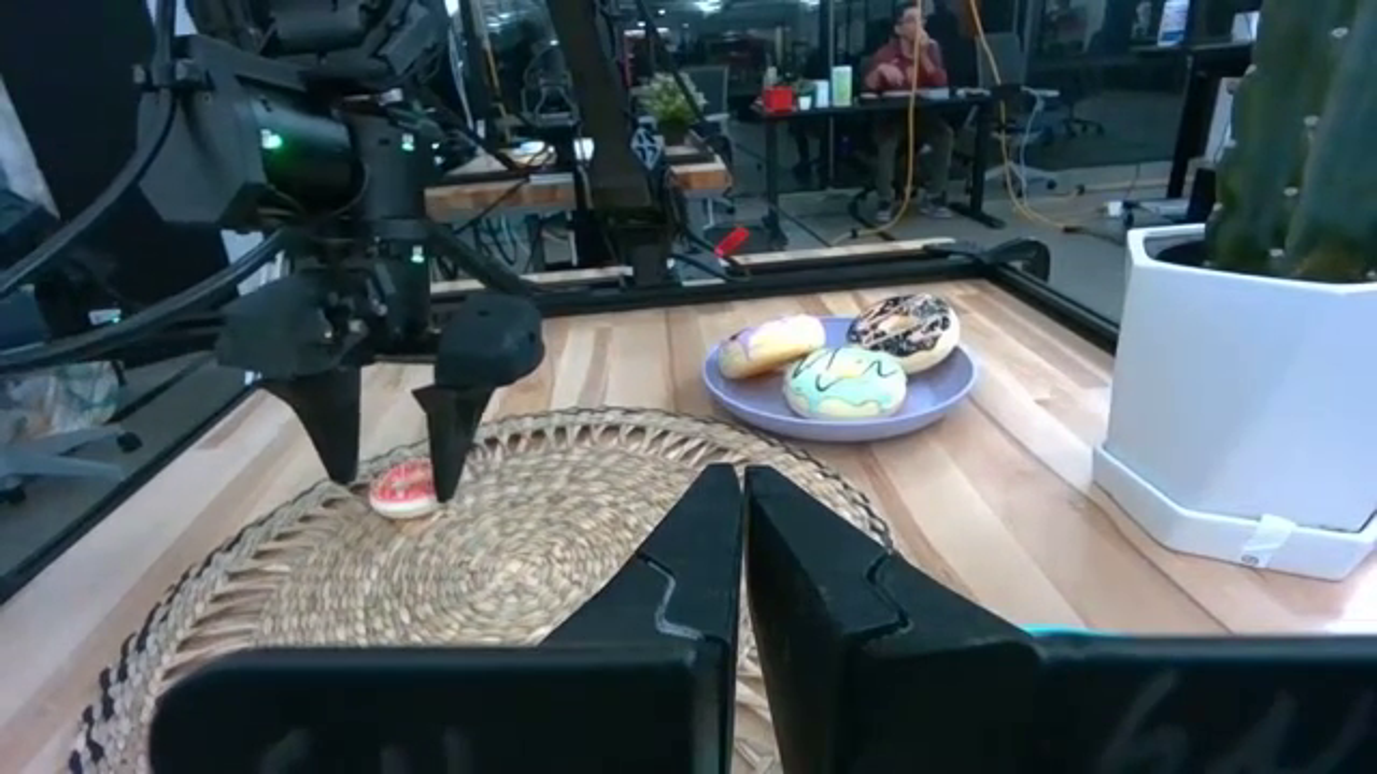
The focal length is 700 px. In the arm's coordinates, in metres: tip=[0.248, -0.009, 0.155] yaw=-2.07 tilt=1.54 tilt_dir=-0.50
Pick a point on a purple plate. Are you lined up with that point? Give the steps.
Purple plate: at (754, 396)
Spot straight below the gripper: below the image
Error right in the image: about 0.021 m
Error up in the image: about 0.378 m
Image right, in the arm's axes = (cos(yaw), sin(yaw)) = (cos(-2.07), sin(-2.07)) = (-0.479, -0.878)
Image up, in the arm's axes = (-sin(yaw), cos(yaw)) = (0.878, -0.479)
Move = error right * image right + error up * image up = 0.021 * (-0.479, -0.878) + 0.378 * (0.878, -0.479) = (0.322, -0.200) m
New position = tip + move = (0.248, -0.009) + (0.322, -0.200) = (0.570, -0.209) m
Distance to move = sqrt(0.322^2 + (-0.200)^2) = 0.379 m
Lined up (within 0.02 m)? 0.379 >= 0.02, so no
